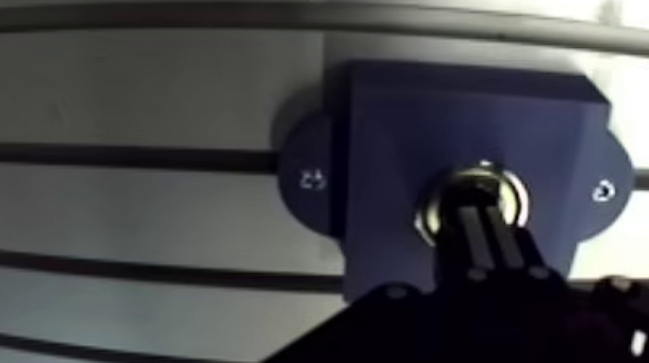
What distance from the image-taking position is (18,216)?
0.22 m

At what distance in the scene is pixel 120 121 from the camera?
200 mm

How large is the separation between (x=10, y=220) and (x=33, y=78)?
6.4 cm

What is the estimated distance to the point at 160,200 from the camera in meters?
0.22

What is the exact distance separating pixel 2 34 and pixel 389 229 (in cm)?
14.5

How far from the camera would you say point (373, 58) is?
0.18 m

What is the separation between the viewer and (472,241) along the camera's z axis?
15.4cm

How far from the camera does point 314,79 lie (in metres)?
0.19

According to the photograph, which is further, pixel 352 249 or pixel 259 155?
pixel 259 155

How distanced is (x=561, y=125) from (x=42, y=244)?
0.638 feet

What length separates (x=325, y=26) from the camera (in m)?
0.19

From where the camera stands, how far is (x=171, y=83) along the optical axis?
19.3cm

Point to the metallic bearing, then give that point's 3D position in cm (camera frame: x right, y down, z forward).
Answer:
(436, 202), at (3.2, 0.6, 17.8)

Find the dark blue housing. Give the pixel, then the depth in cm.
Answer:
(472, 121), 16.9 cm

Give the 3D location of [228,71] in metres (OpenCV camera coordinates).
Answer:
(-0.030, -0.034, 0.190)

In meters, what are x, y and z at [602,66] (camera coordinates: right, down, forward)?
(0.089, -0.037, 0.182)

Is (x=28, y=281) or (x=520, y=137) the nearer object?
(x=520, y=137)

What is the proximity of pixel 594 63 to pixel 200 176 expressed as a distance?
5.35 inches

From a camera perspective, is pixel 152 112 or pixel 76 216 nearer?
pixel 152 112
